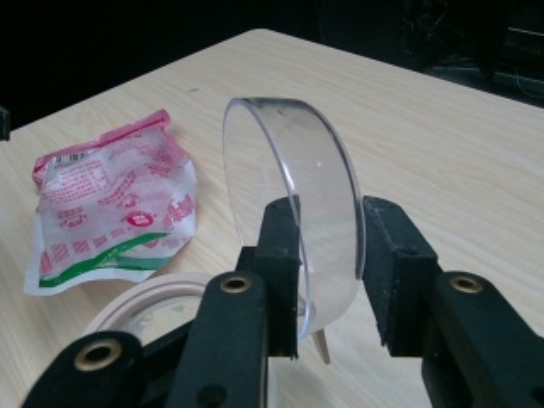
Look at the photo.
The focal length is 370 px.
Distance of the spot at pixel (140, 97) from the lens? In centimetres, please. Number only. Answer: 52.0
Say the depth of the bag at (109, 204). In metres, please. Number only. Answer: 0.317
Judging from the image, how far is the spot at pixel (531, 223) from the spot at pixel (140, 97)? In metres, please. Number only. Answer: 0.484
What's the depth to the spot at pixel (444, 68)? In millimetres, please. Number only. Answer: 1667
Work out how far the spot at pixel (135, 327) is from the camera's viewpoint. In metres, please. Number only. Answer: 0.172
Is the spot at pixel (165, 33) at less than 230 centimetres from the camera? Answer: Yes.
